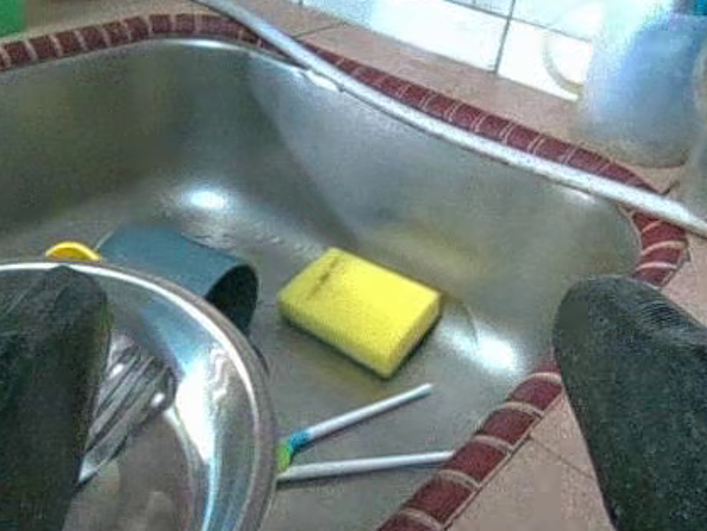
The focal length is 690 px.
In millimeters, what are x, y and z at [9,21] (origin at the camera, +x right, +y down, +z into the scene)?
(-239, -170, 453)

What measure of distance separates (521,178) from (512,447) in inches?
8.14

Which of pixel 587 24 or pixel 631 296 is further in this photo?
pixel 587 24

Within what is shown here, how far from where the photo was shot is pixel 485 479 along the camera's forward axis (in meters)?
0.20

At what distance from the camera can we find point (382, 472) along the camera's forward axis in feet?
1.26

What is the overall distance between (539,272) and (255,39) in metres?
0.27

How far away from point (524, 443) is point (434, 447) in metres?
0.19

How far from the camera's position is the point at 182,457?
7.49 inches

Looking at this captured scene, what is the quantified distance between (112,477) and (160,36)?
1.341ft

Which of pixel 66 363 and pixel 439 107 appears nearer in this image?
pixel 66 363

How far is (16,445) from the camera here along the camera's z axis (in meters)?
0.07

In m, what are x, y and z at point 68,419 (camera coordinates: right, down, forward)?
(-0.035, 0.019, 0.080)

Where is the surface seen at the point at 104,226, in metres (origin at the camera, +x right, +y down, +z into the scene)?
(-0.196, -0.031, 0.520)

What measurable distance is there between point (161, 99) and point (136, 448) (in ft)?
1.27

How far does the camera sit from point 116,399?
20.2 centimetres

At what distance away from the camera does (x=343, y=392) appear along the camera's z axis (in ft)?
1.42

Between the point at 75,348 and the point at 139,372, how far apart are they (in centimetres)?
13.2

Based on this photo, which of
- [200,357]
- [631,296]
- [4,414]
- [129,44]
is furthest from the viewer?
[129,44]

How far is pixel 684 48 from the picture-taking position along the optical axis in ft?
1.14

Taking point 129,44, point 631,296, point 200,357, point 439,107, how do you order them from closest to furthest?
point 631,296, point 200,357, point 439,107, point 129,44

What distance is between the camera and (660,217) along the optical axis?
335mm

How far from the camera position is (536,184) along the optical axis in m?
0.38

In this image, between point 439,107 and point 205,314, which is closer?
point 205,314
